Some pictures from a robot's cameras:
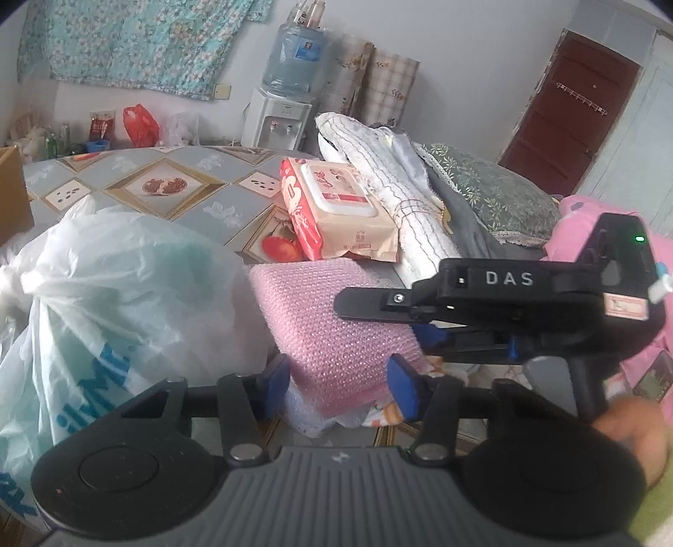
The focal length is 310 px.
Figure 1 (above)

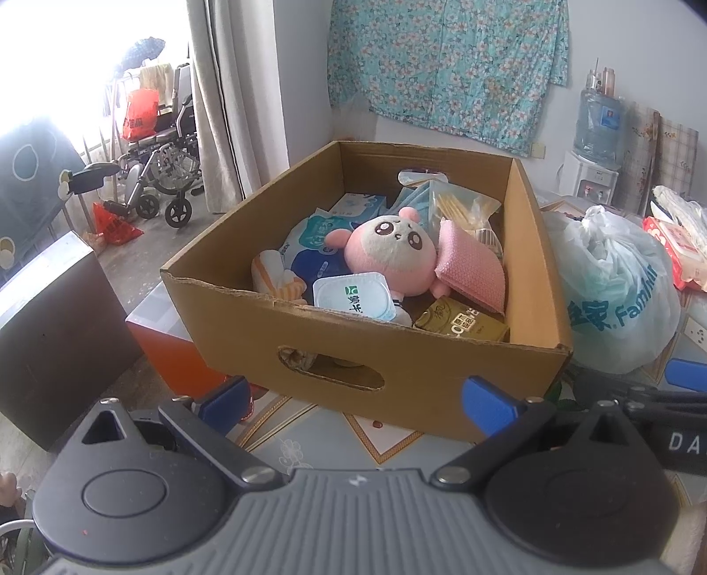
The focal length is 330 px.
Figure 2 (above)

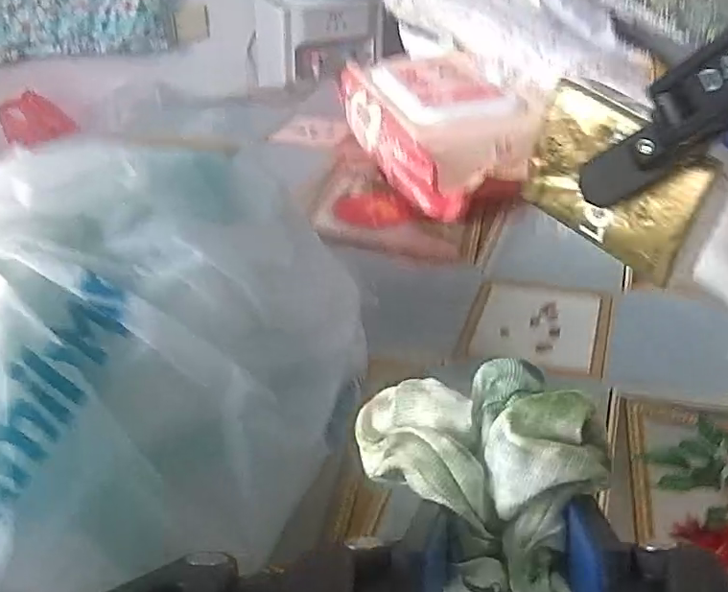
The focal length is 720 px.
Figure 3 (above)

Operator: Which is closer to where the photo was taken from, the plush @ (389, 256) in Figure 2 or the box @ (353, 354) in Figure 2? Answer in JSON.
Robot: {"value": "box"}
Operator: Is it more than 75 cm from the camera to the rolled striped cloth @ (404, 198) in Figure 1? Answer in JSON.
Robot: {"value": false}
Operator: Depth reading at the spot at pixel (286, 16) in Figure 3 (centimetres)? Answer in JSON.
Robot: {"value_cm": 156.9}
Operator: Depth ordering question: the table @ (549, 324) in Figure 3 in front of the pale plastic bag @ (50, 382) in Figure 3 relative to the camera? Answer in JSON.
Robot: {"value": false}
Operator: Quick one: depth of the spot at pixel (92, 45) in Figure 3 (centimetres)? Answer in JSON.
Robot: {"value_cm": 162.3}
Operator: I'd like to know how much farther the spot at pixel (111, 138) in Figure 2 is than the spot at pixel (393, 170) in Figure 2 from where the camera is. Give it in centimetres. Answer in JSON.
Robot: {"value_cm": 96.2}
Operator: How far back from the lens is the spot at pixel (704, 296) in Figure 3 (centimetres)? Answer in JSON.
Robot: {"value_cm": 32.5}
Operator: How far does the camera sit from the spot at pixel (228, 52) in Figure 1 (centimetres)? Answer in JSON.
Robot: {"value_cm": 117.1}
